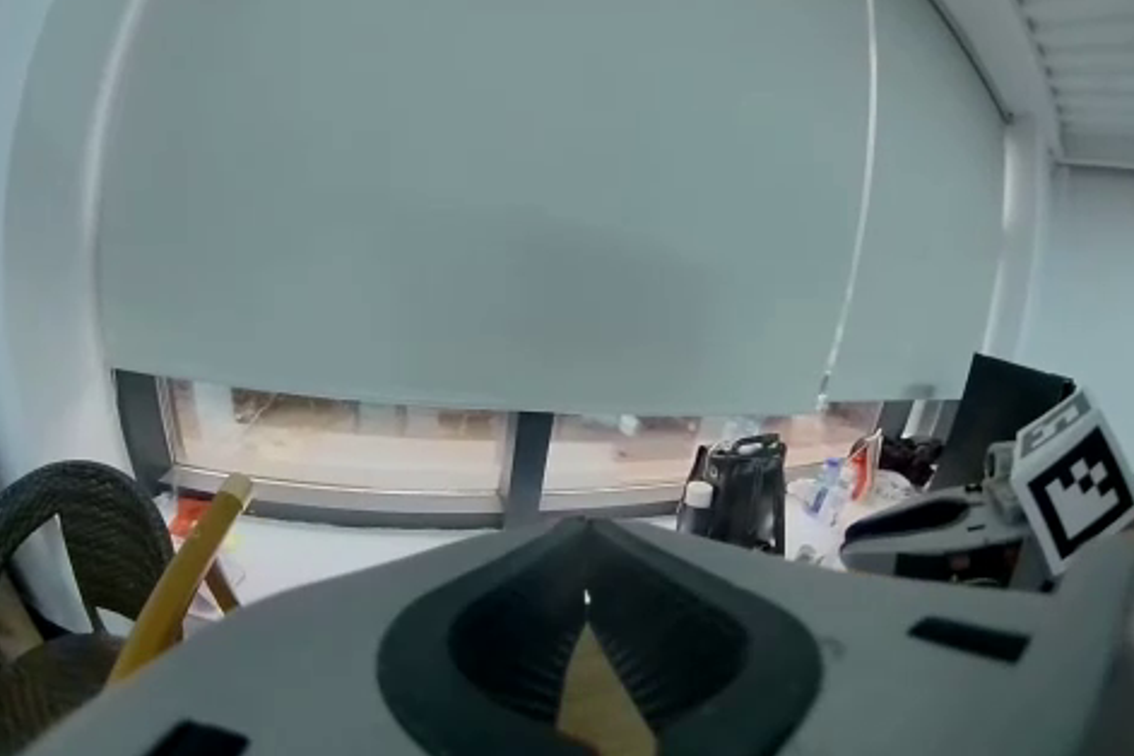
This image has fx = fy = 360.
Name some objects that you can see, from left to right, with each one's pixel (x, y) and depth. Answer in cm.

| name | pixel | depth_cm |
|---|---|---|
| black backpack | [745, 475] | 80.1 |
| plastic bottle | [824, 501] | 102.3 |

